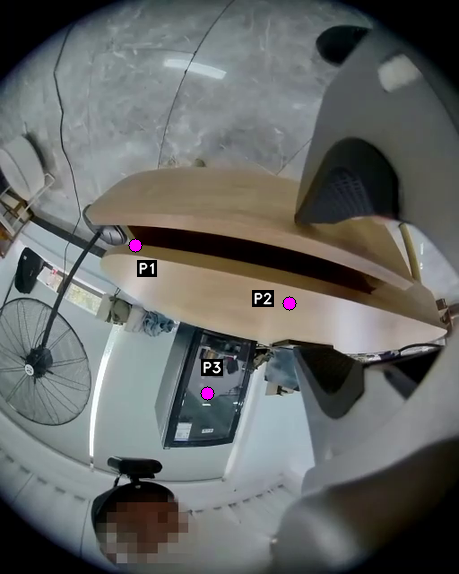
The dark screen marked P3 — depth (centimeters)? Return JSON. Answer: {"answer_cm": 53.3}
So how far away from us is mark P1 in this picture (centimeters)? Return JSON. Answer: {"answer_cm": 13.1}
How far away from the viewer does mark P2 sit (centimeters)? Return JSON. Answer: {"answer_cm": 14.5}
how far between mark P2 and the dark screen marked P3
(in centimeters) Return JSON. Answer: {"answer_cm": 63.4}
